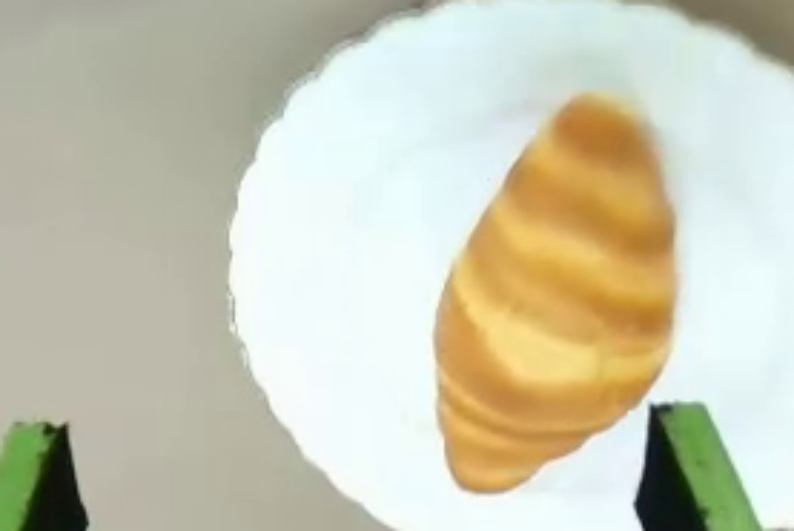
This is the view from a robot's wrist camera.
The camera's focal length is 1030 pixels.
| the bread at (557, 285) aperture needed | 6.7 centimeters. |
